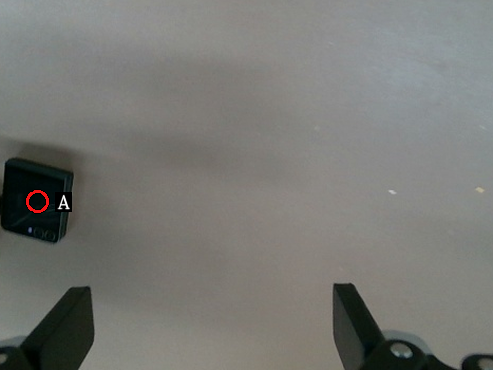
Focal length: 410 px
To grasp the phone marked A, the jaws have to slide left.
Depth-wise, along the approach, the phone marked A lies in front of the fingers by 0.28 m.
